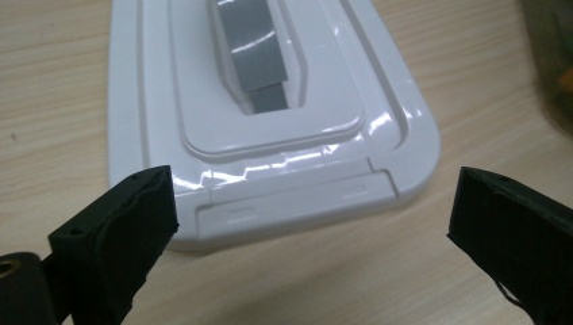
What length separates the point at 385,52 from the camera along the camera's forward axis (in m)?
0.181

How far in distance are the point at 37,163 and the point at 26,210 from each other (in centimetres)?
2.5

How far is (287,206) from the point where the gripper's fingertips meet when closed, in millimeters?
26

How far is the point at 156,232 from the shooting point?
74mm

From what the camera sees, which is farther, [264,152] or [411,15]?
[411,15]

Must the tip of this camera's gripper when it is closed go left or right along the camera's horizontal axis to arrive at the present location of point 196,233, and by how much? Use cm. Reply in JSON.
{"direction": "left", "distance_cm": 4.9}

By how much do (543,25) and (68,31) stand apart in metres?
0.337

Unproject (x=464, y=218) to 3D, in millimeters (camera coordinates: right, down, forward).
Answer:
(50, 16, 81)

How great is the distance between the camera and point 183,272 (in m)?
0.126

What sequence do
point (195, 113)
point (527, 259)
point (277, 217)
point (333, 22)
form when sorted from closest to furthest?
point (527, 259) < point (277, 217) < point (195, 113) < point (333, 22)

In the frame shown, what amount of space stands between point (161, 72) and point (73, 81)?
5.3 cm

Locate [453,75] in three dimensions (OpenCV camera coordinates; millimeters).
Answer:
(110, -56, 190)

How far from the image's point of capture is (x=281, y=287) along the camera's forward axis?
126 millimetres

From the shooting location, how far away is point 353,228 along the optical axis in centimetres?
13.9

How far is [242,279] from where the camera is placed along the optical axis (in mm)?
126

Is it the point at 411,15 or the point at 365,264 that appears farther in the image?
the point at 411,15

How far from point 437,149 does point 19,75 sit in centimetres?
23.7

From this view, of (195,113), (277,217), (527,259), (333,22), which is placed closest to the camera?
(527,259)

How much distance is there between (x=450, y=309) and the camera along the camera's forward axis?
0.410ft

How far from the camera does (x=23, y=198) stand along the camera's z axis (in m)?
0.137

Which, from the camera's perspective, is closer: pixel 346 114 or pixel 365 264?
pixel 365 264

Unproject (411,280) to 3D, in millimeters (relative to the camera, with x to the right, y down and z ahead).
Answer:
(56, 53, 130)

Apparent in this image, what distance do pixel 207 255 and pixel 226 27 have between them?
0.106m

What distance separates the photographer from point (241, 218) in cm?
12.9

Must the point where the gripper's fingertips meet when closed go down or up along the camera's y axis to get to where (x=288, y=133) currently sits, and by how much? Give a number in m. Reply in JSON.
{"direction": "up", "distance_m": 0.021}

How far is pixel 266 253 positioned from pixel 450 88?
15.2 cm

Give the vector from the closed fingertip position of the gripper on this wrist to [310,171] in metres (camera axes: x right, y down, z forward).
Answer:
(0.001, -0.002, 0.031)
